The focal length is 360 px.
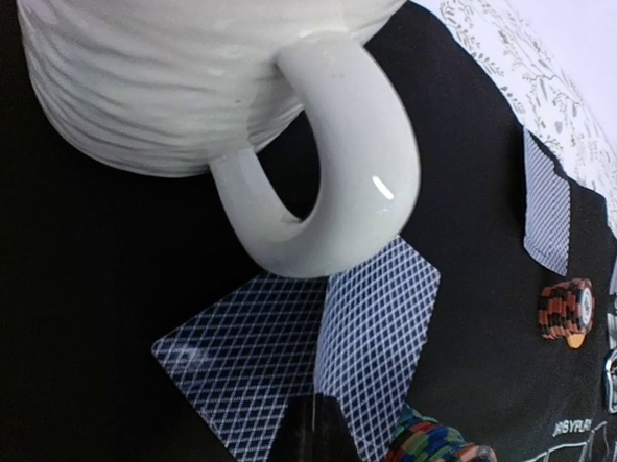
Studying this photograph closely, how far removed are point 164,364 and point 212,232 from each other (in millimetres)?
44

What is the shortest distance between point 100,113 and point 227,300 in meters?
0.066

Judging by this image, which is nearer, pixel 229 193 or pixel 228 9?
pixel 228 9

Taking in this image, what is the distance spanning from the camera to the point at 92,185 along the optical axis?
0.303 ft

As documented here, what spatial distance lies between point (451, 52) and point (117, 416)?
245 mm

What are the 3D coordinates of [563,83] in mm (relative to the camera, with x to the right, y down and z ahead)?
(299, -173, 319)

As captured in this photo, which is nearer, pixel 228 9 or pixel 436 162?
pixel 228 9

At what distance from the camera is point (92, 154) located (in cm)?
8.7

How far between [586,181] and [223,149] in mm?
390

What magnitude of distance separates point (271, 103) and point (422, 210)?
0.105 m

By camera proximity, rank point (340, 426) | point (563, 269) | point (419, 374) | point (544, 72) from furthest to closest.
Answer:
point (544, 72) → point (563, 269) → point (419, 374) → point (340, 426)

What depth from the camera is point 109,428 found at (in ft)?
0.275

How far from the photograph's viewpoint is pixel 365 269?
126 mm

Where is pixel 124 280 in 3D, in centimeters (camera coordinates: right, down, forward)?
(-5.4, 1.4, 9.4)

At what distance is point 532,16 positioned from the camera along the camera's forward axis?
287 millimetres

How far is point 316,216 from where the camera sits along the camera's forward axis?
0.206 feet

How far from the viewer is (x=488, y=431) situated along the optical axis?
166 millimetres

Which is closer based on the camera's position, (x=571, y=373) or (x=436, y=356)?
(x=436, y=356)

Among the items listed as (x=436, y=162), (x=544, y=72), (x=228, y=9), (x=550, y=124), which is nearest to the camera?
(x=228, y=9)

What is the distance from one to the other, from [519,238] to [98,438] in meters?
0.237

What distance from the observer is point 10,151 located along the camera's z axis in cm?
8.0

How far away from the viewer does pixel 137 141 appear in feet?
0.248

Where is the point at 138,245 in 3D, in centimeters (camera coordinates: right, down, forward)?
(-5.0, 0.4, 9.7)
